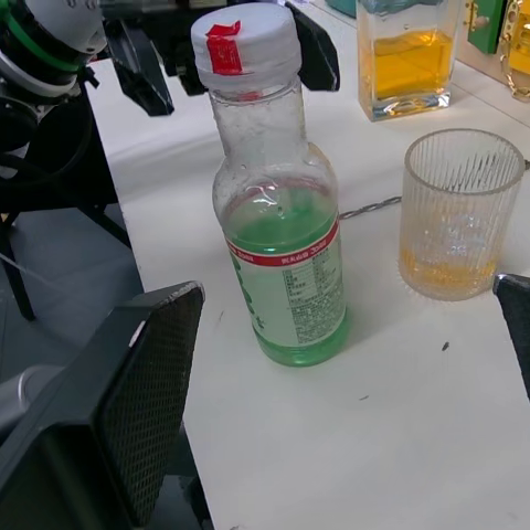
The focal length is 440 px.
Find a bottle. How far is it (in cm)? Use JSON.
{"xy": [284, 210], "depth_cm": 19.2}
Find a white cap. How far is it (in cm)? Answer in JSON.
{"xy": [245, 39], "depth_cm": 14.3}
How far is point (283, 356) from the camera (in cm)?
26.2
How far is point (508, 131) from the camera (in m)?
0.425
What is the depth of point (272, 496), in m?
0.220
